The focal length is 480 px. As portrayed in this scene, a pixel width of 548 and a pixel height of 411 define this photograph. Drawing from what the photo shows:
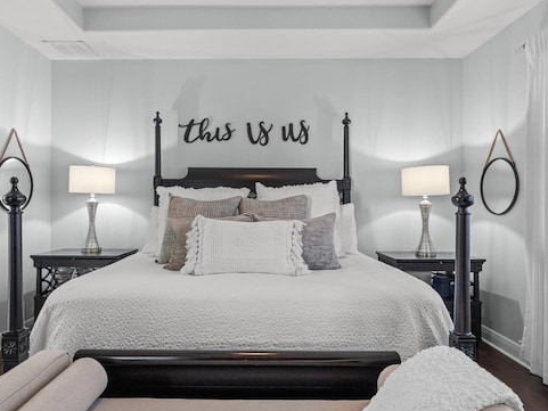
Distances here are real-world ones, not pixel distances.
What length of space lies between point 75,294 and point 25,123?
2448mm

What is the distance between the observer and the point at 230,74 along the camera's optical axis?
4391 millimetres

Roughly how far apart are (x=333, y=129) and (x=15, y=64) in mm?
2757

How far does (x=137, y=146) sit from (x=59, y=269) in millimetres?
1288

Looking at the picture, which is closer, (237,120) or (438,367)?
(438,367)

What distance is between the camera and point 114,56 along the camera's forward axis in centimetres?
431

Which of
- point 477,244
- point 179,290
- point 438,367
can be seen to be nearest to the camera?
point 438,367

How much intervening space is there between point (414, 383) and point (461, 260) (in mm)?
1035

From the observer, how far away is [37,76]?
164 inches

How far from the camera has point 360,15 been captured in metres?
3.78

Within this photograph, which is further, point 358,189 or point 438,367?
point 358,189

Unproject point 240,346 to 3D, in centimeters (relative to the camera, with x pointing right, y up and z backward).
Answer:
(-14, -62, -206)

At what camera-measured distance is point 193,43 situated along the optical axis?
4.01 m

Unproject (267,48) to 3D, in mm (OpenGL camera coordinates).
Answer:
(-61, 1362, -4151)

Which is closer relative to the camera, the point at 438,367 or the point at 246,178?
the point at 438,367

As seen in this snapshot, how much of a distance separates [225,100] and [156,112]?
64cm

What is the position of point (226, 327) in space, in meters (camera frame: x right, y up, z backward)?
(-0.21, -0.54, -2.08)

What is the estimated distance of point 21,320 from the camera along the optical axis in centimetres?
213

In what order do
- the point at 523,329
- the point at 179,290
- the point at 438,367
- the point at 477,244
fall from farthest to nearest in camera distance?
1. the point at 477,244
2. the point at 523,329
3. the point at 179,290
4. the point at 438,367

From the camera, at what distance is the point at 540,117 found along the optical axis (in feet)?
10.6

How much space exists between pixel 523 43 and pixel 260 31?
1.92m

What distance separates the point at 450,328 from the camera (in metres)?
2.21

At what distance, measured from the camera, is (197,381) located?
79.4 inches
